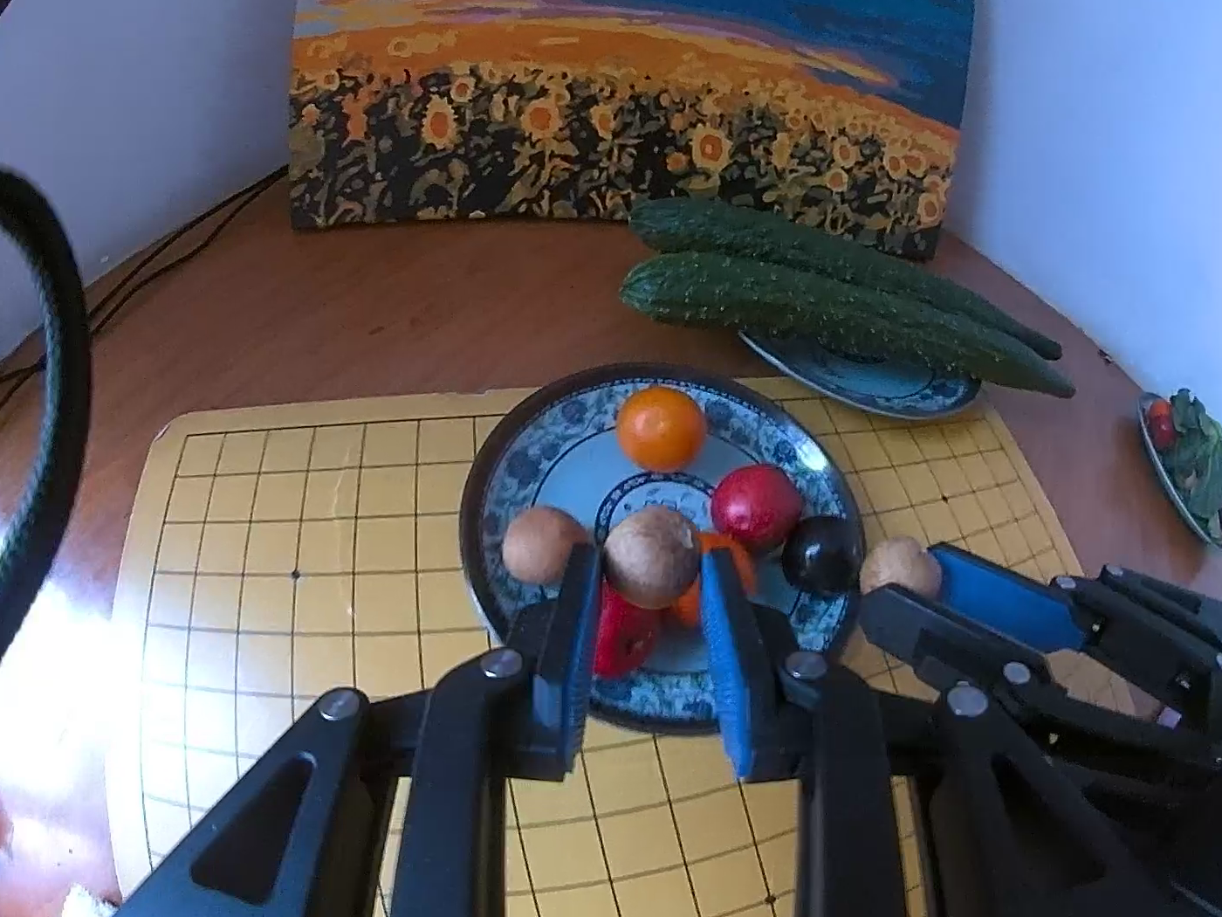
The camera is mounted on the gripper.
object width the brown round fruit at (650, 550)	2.3 cm
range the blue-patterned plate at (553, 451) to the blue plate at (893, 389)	18.2 cm
